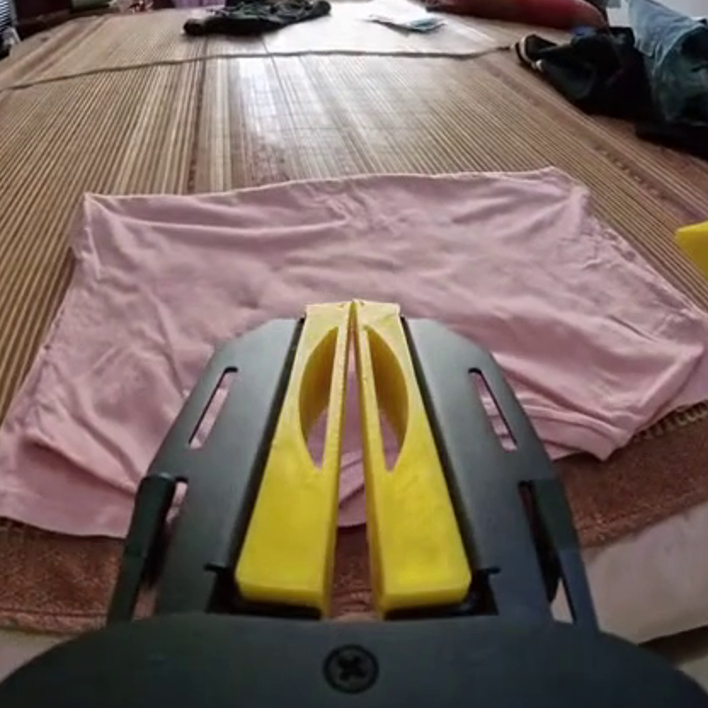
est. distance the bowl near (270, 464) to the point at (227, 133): can't see any bowl
